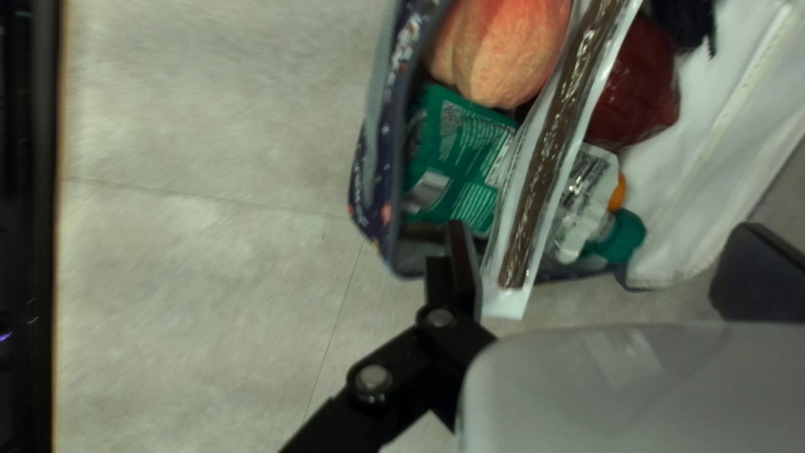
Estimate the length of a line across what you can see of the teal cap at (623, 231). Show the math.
Actual span: about 3.1 cm
Opposite edges: (603, 257), (637, 216)
Span in pixels = sqrt((637 - 603)^2 + (257 - 216)^2) = 53 px
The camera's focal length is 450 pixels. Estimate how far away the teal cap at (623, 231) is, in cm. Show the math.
Distance from the camera = focal length * actual span / span in pixels = 450 * 3.1 / 53 = 26.3 cm
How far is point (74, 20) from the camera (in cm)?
20.3
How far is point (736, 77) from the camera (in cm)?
27.4
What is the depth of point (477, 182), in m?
0.238
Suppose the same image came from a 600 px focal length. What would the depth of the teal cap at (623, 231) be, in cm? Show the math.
Distance from the camera = focal length * actual span / span in pixels = 600 * 3.1 / 53 = 35.1 cm
